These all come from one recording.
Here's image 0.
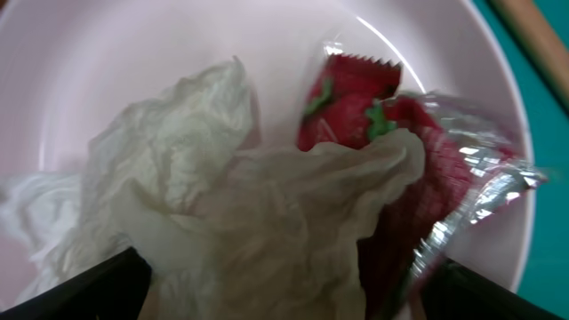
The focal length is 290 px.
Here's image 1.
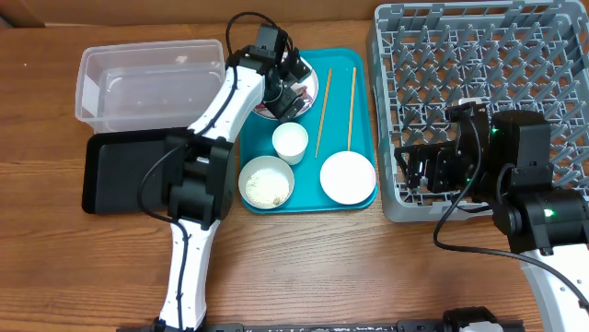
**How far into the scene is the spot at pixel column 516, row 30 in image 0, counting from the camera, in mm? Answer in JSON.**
{"result_mm": 94}

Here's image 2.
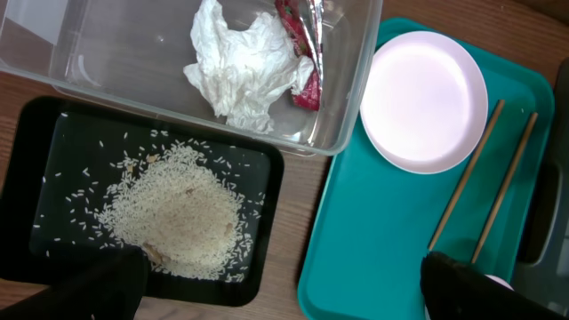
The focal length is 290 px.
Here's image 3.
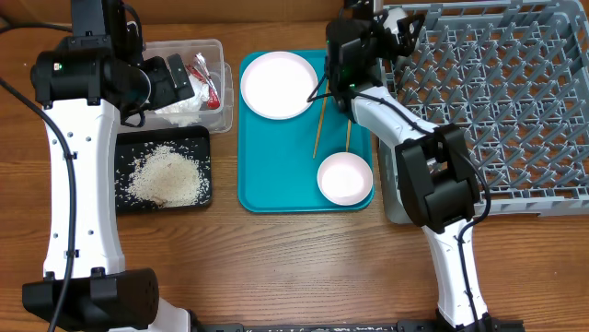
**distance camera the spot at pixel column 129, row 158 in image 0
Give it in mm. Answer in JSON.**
{"result_mm": 100}

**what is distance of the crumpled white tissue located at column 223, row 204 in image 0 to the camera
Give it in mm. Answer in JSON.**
{"result_mm": 90}

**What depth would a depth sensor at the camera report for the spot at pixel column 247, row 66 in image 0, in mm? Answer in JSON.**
{"result_mm": 106}

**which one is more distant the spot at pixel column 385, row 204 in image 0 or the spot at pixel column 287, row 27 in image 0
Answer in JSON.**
{"result": "spot at pixel column 287, row 27 in image 0"}

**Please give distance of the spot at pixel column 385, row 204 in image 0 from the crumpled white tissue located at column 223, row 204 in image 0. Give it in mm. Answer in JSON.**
{"result_mm": 48}

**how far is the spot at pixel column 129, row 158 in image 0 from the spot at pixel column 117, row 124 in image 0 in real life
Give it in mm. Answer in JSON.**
{"result_mm": 17}

